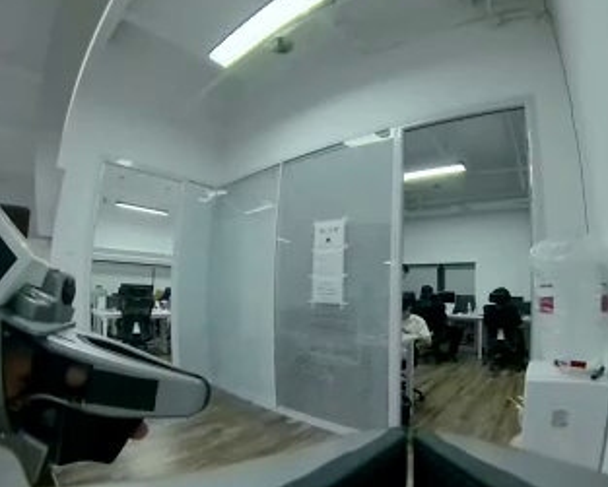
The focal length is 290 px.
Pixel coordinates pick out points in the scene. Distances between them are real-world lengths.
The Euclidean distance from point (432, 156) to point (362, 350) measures 2.8 meters.
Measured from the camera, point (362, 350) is 2.0 meters away.
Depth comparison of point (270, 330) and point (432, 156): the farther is point (432, 156).
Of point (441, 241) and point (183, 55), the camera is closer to point (183, 55).
